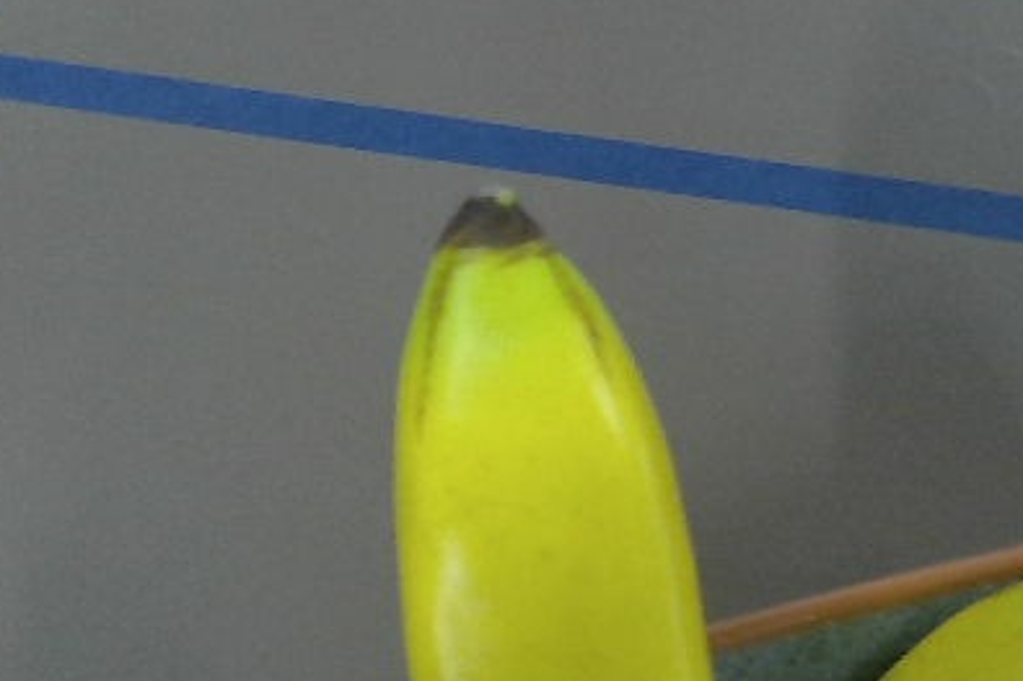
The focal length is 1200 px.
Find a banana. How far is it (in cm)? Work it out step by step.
Pixel: (555, 630)
Opposite edges: (400, 558), (685, 524)
Apparent size = √((685 - 400)² + (558 - 524)²) = 287 px
Physical size ≈ 3.4 cm
Distance = focal length × physical size / apparent size = 1200 × 3.4 / 287 = 14.2 cm
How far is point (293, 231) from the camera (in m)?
0.26
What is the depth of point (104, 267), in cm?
26.4
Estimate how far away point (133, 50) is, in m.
0.27
